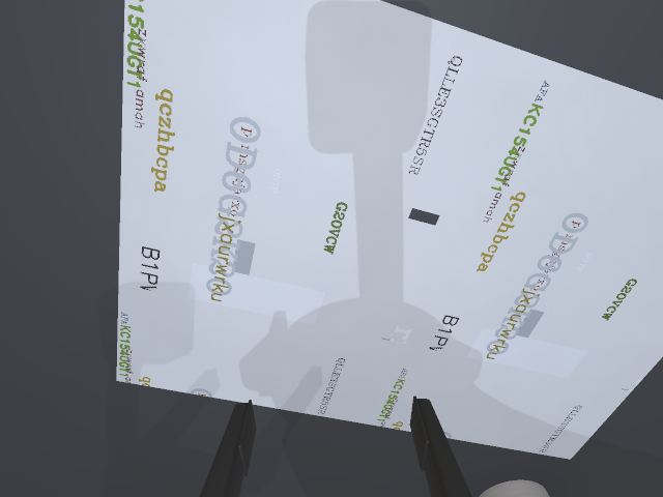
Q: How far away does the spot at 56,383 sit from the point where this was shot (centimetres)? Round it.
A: 20cm
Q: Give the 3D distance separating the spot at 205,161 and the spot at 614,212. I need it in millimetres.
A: 184mm
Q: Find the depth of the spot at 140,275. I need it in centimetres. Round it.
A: 17cm
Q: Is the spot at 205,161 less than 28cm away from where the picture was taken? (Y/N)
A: Y
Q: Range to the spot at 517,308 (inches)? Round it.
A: 7in
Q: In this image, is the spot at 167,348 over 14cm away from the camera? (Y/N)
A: Y
